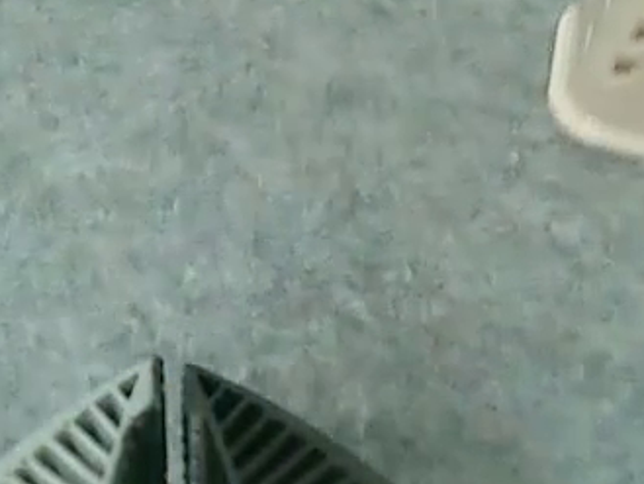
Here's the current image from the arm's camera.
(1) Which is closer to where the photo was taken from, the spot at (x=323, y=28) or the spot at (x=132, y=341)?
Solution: spot at (x=132, y=341)
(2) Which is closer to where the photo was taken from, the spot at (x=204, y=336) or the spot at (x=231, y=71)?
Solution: spot at (x=204, y=336)
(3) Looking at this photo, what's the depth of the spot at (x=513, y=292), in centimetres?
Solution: 28.3
